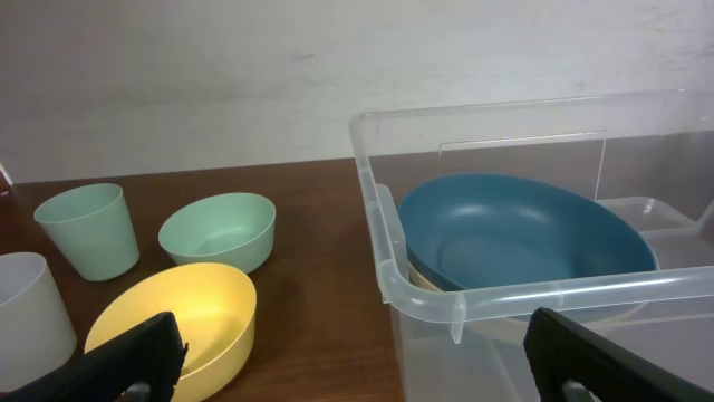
> Taking max over x of the image's centre point and the container near 618,146, which would be picked, the object or the centre?
the object
> Which border of the image, left or right, is farther from the blue bowl near 502,230?
left
